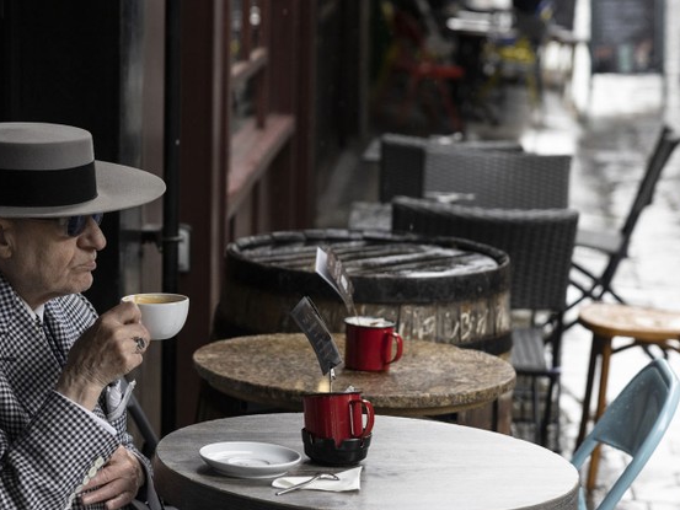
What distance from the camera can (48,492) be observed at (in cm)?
262

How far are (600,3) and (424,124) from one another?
226 centimetres

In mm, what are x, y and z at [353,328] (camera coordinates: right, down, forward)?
(30, 166, 3650)

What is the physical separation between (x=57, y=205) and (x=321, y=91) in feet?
28.4

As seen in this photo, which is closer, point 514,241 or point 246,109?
point 514,241

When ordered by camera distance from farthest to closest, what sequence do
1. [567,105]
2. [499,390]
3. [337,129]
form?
1. [567,105]
2. [337,129]
3. [499,390]

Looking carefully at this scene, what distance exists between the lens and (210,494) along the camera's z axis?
285 cm

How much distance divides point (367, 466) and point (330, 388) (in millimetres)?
432

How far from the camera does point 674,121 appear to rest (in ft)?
48.1

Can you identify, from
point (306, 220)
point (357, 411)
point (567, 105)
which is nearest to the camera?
point (357, 411)

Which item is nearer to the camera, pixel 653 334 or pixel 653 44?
pixel 653 334

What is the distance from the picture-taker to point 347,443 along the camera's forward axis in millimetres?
2970

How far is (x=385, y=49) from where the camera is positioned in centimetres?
1611

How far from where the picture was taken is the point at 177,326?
10.2ft

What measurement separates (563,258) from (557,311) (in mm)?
423

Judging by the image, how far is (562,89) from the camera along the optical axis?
54.4 feet

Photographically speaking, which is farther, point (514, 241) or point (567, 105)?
point (567, 105)

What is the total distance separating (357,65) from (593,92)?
4255mm

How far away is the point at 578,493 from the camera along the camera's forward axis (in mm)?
3094

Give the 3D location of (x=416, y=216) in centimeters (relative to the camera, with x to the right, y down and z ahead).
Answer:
(25, -13, 535)

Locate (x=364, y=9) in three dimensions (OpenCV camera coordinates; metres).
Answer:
(0.21, -2.08, 13.80)

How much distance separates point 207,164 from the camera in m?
5.65

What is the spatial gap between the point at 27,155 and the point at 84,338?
0.35m
